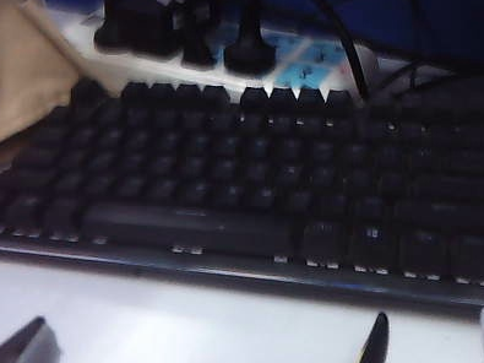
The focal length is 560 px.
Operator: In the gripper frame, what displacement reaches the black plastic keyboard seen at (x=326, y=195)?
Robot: Right by 0.3 inches, then down by 4.1 inches, then forward by 6.1 inches
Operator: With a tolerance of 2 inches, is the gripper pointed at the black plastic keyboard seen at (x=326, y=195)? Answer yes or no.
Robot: No
